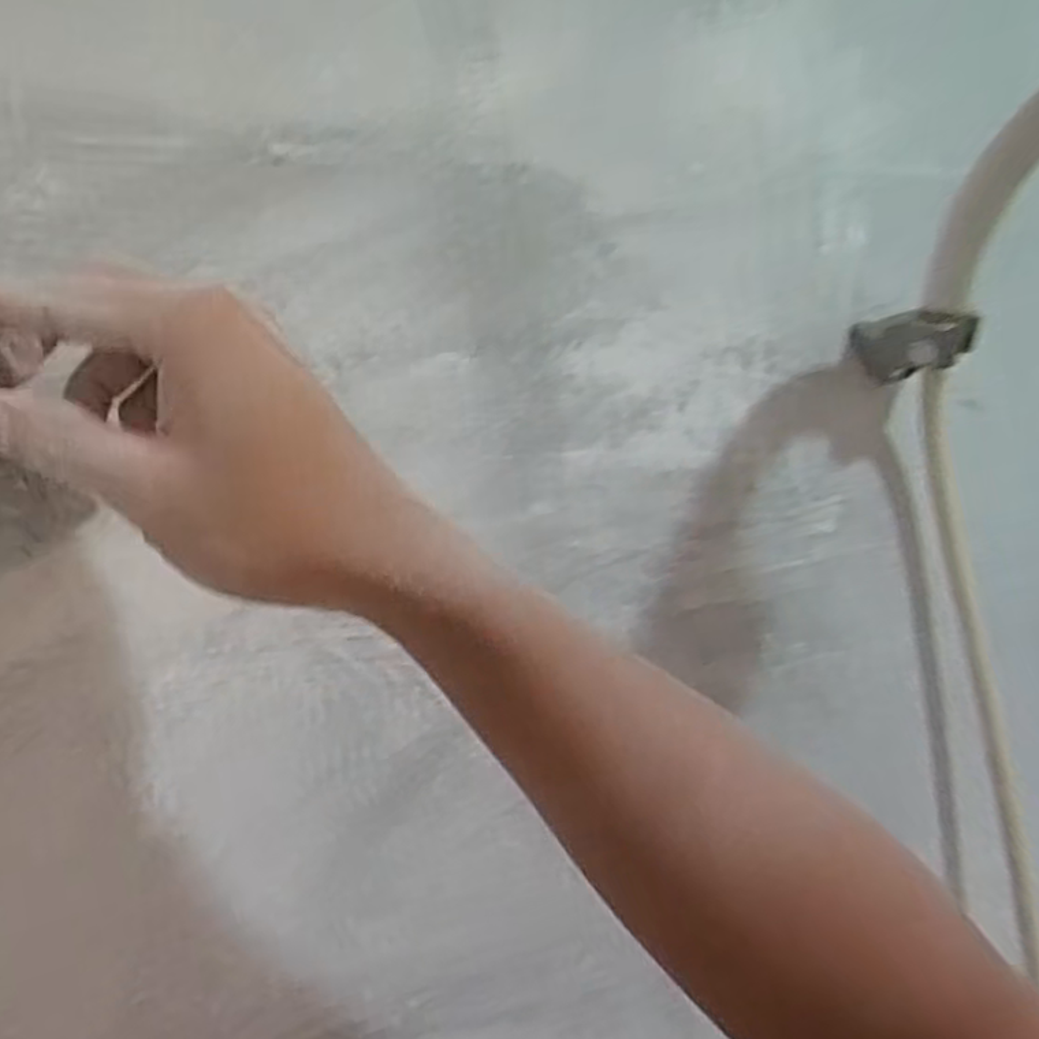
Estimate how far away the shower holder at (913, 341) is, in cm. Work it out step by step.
Edge pixels: (848, 352), (980, 321)
Real span ≈ 7.2 cm
Apparent span = √((980 - 848)² + (352 - 321)²) = 136 px
Focal length ≈ 890 px
Depth = focal length · real span / apparent span = 890 · 7.2 / 136 = 47.1 cm
